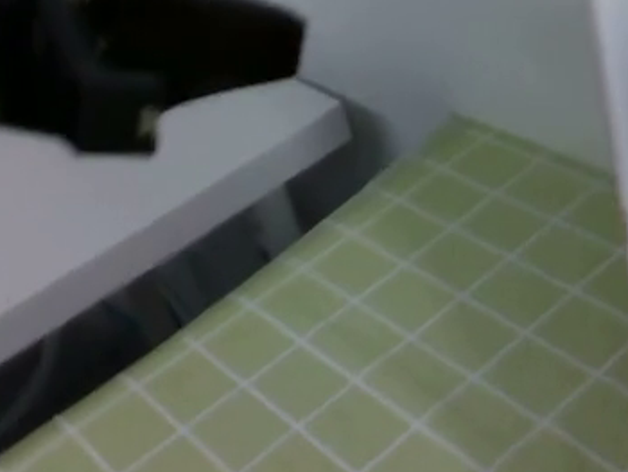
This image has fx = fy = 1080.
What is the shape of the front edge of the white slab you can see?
The front edge of the white slab is straight.

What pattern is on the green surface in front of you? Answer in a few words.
A grid of white lines

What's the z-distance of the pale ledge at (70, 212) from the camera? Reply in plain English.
About 74.7cm.

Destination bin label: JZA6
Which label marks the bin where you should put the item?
JZA6

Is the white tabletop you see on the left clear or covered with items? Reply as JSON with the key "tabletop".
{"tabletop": "clear"}

